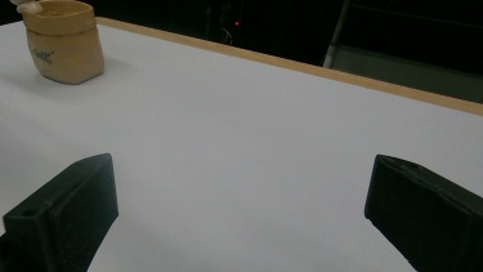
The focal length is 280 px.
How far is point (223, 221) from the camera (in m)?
0.19
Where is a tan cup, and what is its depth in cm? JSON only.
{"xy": [65, 49], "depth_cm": 30.6}
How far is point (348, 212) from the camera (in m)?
0.20
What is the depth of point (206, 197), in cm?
20.6
